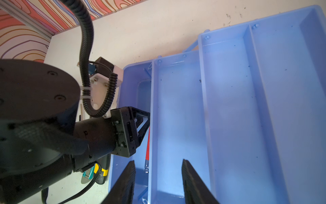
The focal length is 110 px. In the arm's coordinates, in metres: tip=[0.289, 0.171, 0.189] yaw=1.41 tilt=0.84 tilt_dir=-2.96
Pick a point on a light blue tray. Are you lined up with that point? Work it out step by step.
Light blue tray: at (229, 105)
Going straight down, the gripper lands at: (177, 153)
Error right in the image ≈ 0.078 m
Error up in the image ≈ 0.058 m
Image right, in the arm's axes = (cos(yaw), sin(yaw)) = (cos(1.41), sin(1.41)) = (0.160, 0.987)
Image up, in the arm's axes = (-sin(yaw), cos(yaw)) = (-0.987, 0.160)
Move = error right * image right + error up * image up = 0.078 * (0.160, 0.987) + 0.058 * (-0.987, 0.160) = (-0.045, 0.086) m
Target = tip + move = (0.289, 0.171) + (-0.045, 0.086) = (0.244, 0.257) m
Distance to move = sqrt((-0.045)^2 + 0.086^2) = 0.097 m
Lined up (within 0.02 m)? 0.097 >= 0.02, so no
